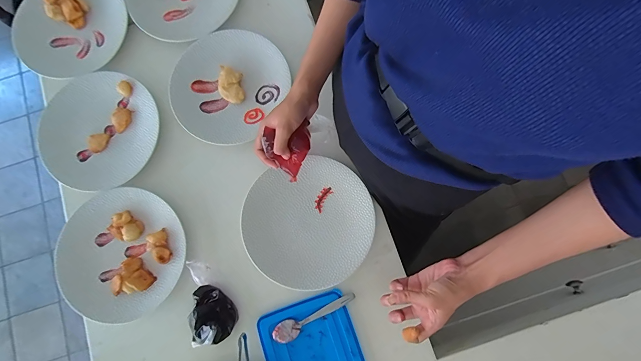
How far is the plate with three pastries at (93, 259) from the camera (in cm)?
49.7
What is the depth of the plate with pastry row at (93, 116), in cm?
52.9
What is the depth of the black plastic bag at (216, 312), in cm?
46.2
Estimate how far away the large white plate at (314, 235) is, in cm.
49.2
